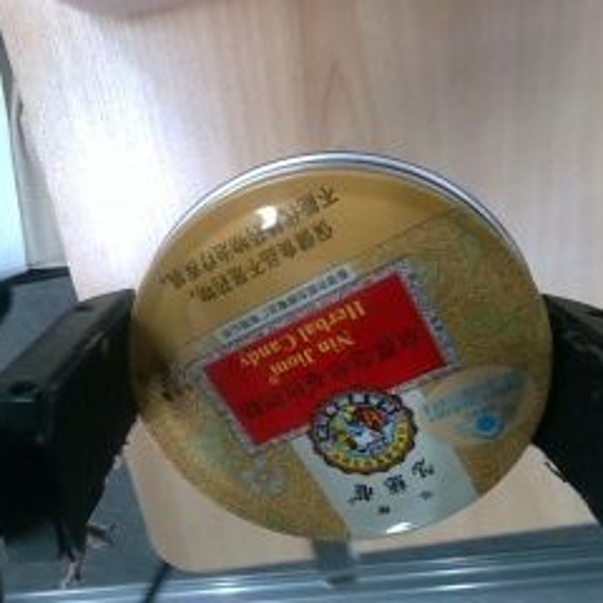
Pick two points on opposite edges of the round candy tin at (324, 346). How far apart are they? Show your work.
True size ≈ 6.4 cm
Edge pixels: (131, 346), (548, 346)
Size in the image = 548 - 131 = 417 px
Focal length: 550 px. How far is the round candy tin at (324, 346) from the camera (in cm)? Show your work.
Depth = focal length * true size / size in the image = 550 * 6.4 / 417 = 8.4 cm
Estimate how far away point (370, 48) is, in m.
0.218
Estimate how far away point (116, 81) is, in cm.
22.2
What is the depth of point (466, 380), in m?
0.082
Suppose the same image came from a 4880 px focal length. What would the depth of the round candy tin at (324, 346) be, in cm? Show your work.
Depth = focal length * true size / size in the image = 4880 * 6.4 / 417 = 74.9 cm
